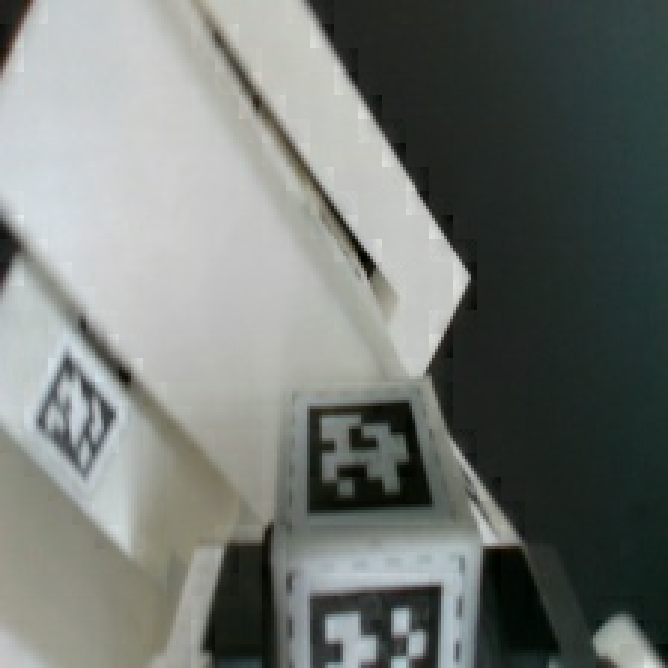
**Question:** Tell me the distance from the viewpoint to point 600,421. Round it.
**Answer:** The camera is separated from point 600,421 by 24 centimetres.

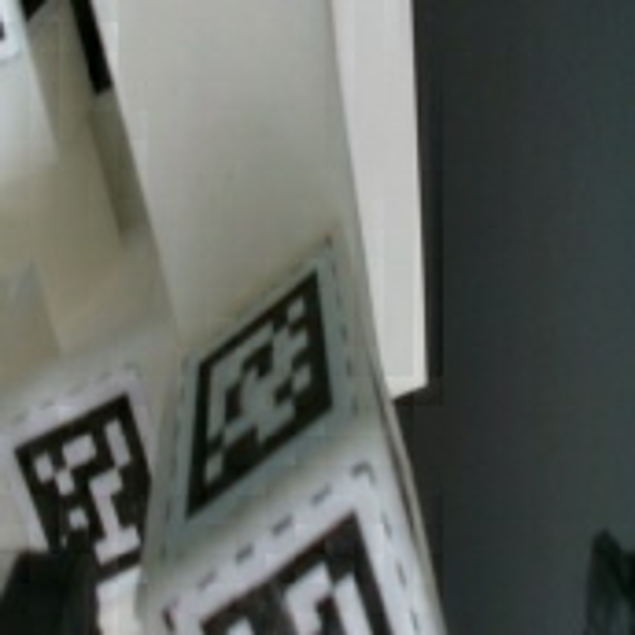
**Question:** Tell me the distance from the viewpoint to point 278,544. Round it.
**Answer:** The camera is separated from point 278,544 by 7 centimetres.

